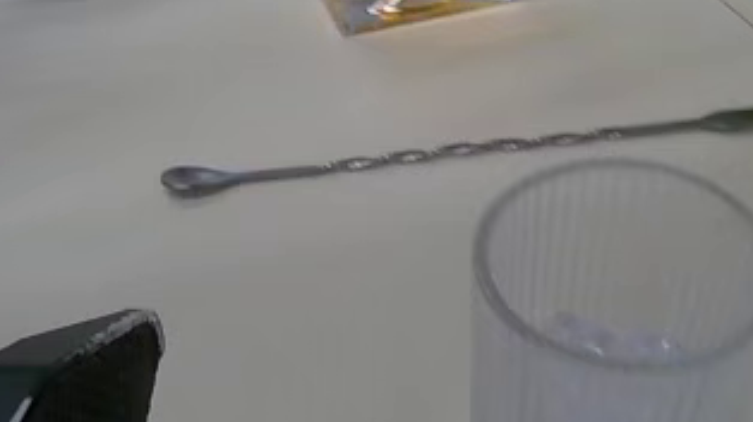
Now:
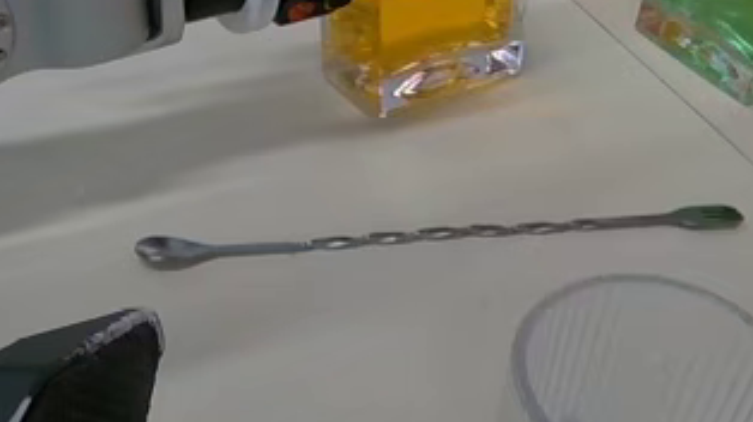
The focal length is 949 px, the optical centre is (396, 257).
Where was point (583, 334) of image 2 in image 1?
[562, 225]
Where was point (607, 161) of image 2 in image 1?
[640, 71]
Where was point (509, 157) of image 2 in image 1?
[537, 72]
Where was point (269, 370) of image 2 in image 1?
[285, 289]
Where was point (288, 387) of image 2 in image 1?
[303, 304]
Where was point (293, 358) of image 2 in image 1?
[309, 277]
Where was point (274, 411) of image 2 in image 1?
[288, 327]
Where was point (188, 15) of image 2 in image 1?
moved
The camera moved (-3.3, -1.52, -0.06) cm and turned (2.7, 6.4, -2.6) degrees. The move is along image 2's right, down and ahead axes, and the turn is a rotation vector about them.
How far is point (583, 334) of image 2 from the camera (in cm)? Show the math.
Same point in image 1: (562, 225)
Lens distortion: small
With the camera's turn undone = (562, 225) rotated by (-2.7, -6.4, 2.6) degrees = (455, 275)
Parallax in x = 455 − 583 = -128 px
Pixels from centre = 455 − 396 = 59 px
Depth = (focal length × move right − pixels from centre × move ahead) / parallax = (949 × (-3.3) − 59 × (-0.06)) / (-128) = (-3131.7 − (-3.54)) / (-128) = -3128.16 / (-128) = 24.4 cm
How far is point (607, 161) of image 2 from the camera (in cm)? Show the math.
Same point in image 1: (640, 71)
Lens distortion: small
With the camera's turn undone = (640, 71) rotated by (-2.7, -6.4, 2.6) degrees = (535, 129)
Parallax in x = 535 − 607 = -72 px
Pixels from centre = 535 − 396 = 139 px
Depth = (focal length × move right − pixels from centre × move ahead) / parallax = (949 × (-3.3) − 139 × (-0.06)) / (-72) = (-3131.7 − (-8.34)) / (-72) = -3123.36 / (-72) = 43.4 cm
